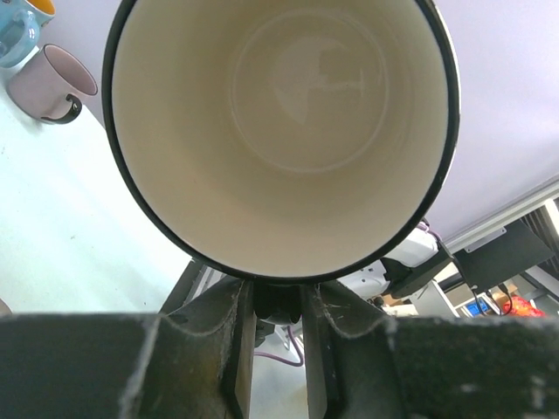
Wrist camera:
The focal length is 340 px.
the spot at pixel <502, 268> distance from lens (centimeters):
87
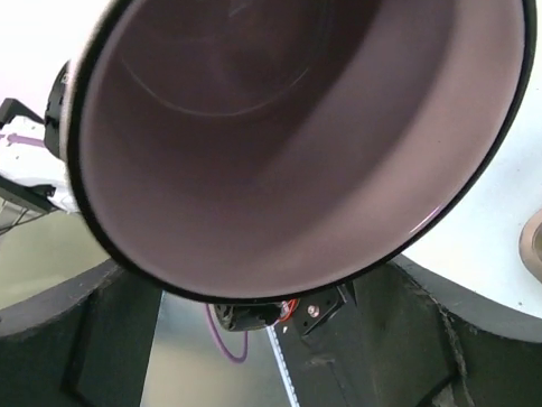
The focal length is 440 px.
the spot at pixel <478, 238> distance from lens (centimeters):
42
